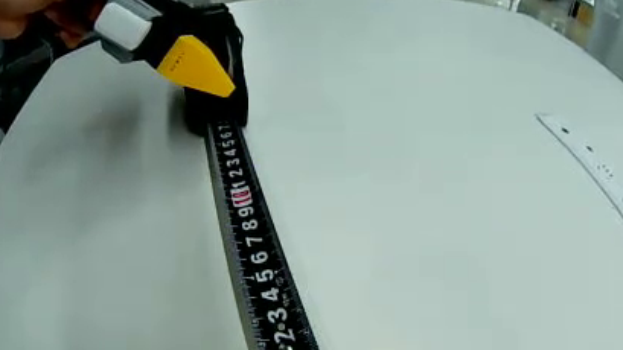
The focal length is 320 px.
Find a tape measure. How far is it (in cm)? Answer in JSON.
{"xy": [271, 311], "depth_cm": 12.5}
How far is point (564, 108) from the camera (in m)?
0.278
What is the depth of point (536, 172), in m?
0.207
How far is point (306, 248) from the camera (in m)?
0.169
